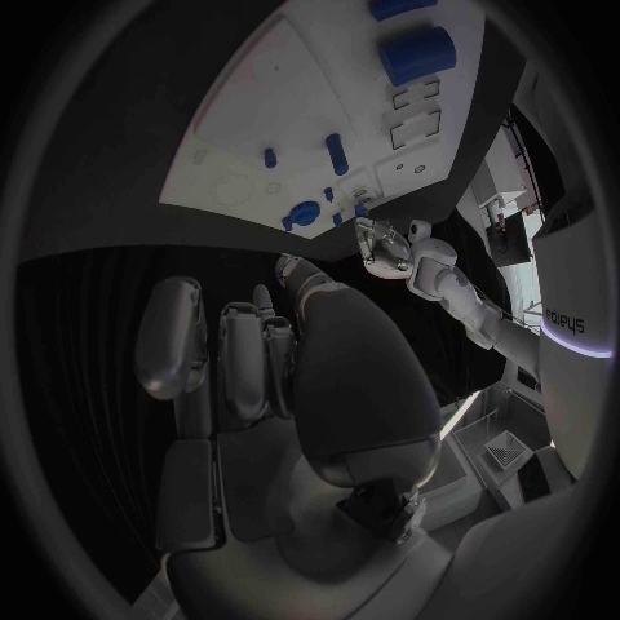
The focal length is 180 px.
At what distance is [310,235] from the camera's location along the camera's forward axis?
47.0cm

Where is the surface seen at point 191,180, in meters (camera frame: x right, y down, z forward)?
(-0.142, -0.130, 0.166)

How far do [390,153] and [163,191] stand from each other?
1.075ft

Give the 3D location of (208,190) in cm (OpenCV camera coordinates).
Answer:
(-13.3, -13.1, 19.5)

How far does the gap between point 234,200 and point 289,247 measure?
29.9 cm

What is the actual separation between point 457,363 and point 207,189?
155.7 cm

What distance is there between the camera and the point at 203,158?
0.475ft

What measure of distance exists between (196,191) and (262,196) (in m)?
0.104

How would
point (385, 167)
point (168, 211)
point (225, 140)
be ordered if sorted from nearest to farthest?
1. point (225, 140)
2. point (168, 211)
3. point (385, 167)

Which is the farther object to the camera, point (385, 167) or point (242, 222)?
point (242, 222)

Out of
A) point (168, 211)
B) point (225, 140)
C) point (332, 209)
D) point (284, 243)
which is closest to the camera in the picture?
point (225, 140)

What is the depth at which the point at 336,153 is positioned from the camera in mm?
156

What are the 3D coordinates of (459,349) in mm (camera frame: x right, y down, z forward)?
(1152, 240, 985)

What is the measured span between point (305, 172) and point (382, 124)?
4.52 inches

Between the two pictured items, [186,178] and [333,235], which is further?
[333,235]

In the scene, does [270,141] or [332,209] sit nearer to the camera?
[270,141]

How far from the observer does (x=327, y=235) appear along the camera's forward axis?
519 mm

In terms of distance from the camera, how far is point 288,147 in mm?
159

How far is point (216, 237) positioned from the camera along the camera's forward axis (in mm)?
324

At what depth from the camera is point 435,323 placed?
1.030m

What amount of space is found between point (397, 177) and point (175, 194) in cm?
36.4

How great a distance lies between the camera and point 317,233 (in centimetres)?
46.6

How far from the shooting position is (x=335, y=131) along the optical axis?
15.0 centimetres
